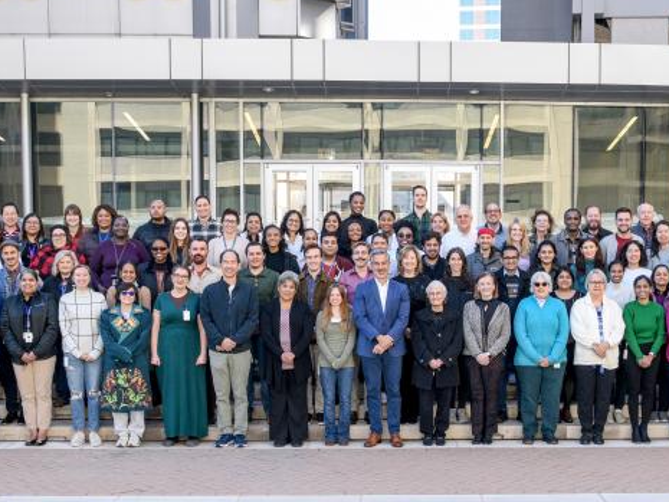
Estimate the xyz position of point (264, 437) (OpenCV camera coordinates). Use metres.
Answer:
(-0.81, 2.18, 12.27)

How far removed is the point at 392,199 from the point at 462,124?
2.05 metres

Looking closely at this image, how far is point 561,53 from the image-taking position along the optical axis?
19670 mm

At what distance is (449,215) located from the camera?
2085 cm

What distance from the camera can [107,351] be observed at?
38.6 ft

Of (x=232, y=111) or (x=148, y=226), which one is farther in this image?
(x=232, y=111)

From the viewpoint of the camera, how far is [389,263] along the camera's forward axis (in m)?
11.8

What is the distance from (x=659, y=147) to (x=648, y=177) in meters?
0.65

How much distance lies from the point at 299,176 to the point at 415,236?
8.83 metres

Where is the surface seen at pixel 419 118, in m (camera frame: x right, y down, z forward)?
(1.73, -2.62, 21.44)

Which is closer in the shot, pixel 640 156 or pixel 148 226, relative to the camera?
pixel 148 226

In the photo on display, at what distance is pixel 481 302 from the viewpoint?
38.3 feet

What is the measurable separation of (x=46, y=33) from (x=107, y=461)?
58.1 feet

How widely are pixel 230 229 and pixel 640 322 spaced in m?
4.91

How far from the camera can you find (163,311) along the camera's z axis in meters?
11.7

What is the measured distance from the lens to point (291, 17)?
89.7ft

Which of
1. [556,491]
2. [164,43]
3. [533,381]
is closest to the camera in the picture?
[556,491]

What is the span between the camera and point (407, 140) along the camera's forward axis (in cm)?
2150

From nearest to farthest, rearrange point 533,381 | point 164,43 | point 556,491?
point 556,491, point 533,381, point 164,43

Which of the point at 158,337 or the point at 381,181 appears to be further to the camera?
the point at 381,181

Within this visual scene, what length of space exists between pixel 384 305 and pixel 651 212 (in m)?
3.94

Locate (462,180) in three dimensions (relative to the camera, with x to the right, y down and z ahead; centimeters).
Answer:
(260, -140, 2138)

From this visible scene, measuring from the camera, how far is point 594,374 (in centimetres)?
1170
